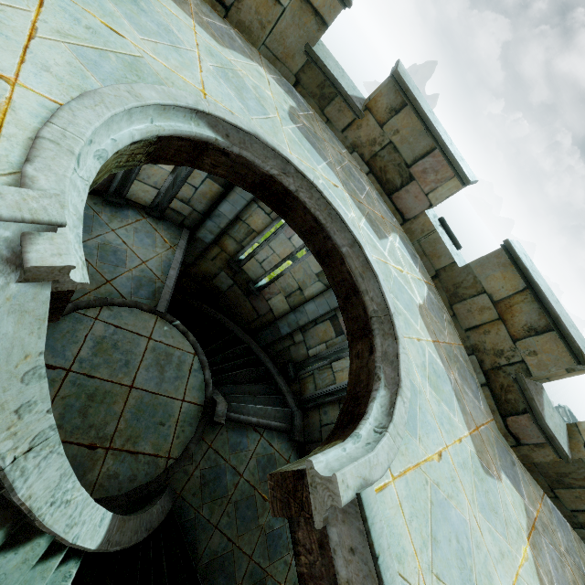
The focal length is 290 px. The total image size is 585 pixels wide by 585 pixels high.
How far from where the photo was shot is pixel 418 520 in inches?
87.9

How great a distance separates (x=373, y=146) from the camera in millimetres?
5801

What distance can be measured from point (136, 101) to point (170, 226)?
6003 mm

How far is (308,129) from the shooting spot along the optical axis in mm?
4816

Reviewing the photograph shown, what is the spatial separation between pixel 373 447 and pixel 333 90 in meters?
5.79

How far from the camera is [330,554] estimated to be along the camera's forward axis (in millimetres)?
1840

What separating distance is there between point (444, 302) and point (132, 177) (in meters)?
7.09

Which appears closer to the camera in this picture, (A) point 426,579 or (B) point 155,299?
(A) point 426,579

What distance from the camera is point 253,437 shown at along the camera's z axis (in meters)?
6.59

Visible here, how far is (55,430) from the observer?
64.6 inches

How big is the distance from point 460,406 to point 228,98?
4765 millimetres

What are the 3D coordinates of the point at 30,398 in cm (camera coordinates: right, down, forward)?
(-128, 52, 143)

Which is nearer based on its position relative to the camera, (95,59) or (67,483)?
(67,483)

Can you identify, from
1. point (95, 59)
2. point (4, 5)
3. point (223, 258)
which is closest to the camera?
point (4, 5)

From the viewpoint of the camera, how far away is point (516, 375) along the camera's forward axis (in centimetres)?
457

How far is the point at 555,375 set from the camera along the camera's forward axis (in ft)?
14.6

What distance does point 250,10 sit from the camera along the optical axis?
4.41 m

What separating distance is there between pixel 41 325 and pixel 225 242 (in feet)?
23.1

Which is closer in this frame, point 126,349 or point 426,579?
point 426,579

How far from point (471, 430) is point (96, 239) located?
7.44 metres

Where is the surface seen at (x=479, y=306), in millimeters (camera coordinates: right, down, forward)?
(3395, 257, 5312)

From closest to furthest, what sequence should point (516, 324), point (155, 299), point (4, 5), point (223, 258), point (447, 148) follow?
1. point (4, 5)
2. point (516, 324)
3. point (447, 148)
4. point (155, 299)
5. point (223, 258)

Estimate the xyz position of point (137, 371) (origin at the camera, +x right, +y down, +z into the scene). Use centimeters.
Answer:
(-293, 150, 554)
